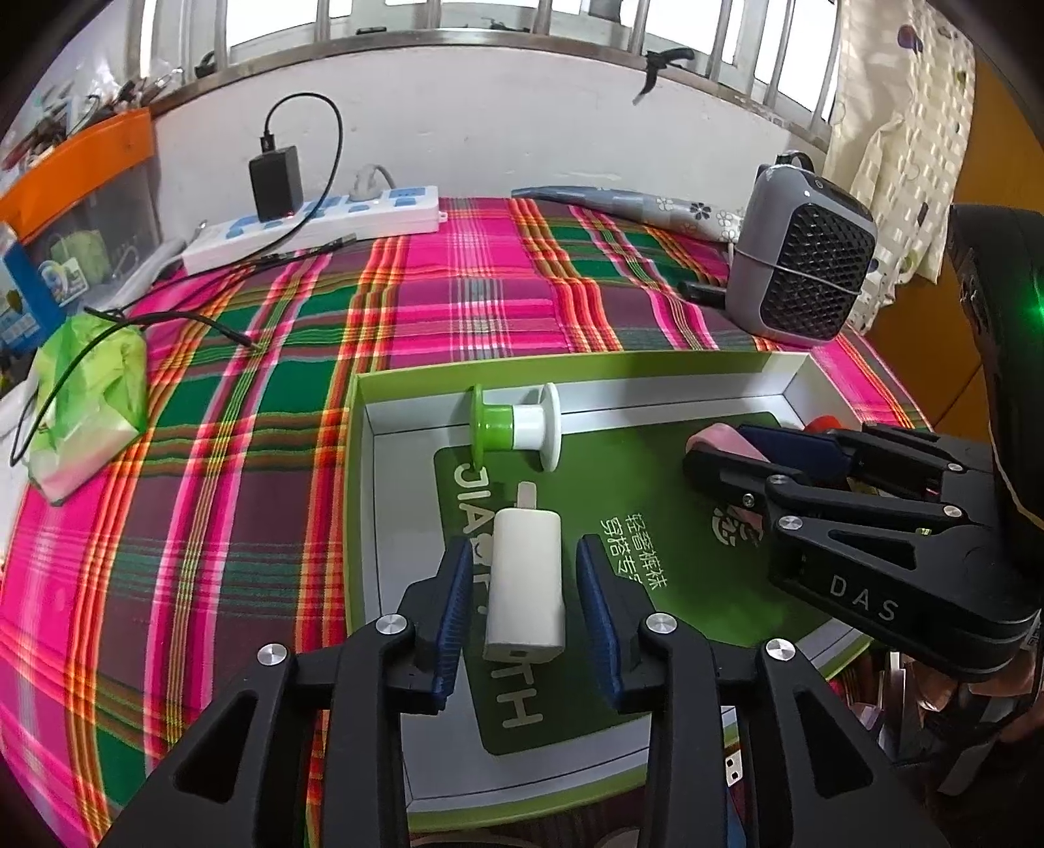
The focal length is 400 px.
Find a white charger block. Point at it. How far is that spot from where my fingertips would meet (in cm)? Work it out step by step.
Where the fingertips would meet: pixel (519, 548), depth ≈ 13.1 cm
White charger block: pixel (527, 608), depth ≈ 9.4 cm
Ahead = object depth − fingertip depth = 9.4 − 13.1 = -3.7 cm
Right of the fingertips ≈ 0.2 cm
Down from the fingertips ≈ 0.6 cm
Straight-line distance = √(ahead² + right² + down²) = √((-3.7)² + 0.2² + 0.6²) = 3.8 cm
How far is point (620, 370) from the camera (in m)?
0.165
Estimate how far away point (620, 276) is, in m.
0.277
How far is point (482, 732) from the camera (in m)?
0.097
